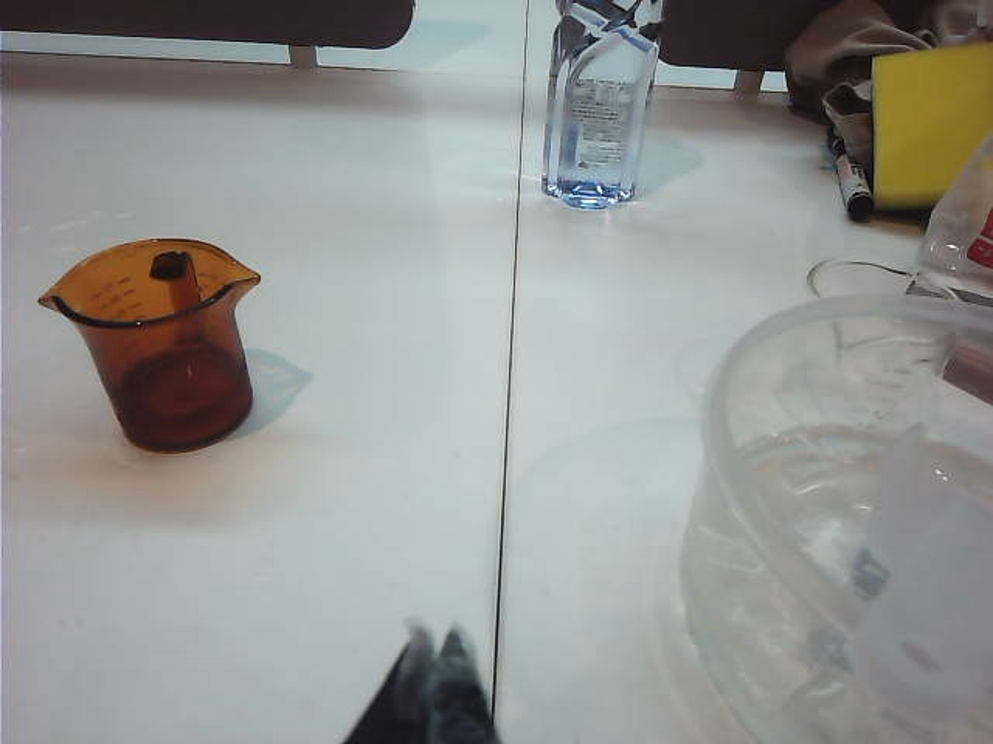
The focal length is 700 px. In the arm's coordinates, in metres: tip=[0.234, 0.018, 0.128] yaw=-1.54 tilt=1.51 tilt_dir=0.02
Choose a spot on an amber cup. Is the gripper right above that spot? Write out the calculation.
Amber cup: at (155, 341)
Going straight down, the gripper lands: below the picture
Offset right in the picture ≈ -0.109 m
Offset up in the picture ≈ 0.141 m
Picture right, in the arm's axes = (cos(yaw), sin(yaw)) = (cos(-1.54), sin(-1.54)) = (0.031, -1.000)
Picture up, in the arm's axes = (-sin(yaw), cos(yaw)) = (1.000, 0.031)
Move = offset right × picture right + offset up × picture up = -0.109 × (0.031, -1.000) + 0.141 × (1.000, 0.031) = (0.138, 0.113) m
Target = tip + move = (0.234, 0.018) + (0.138, 0.113) = (0.372, 0.131) m
Distance to move = √(0.138² + 0.113²) = 0.178 m
Lined up (within 0.02 m)? 0.178 ≥ 0.02, so no
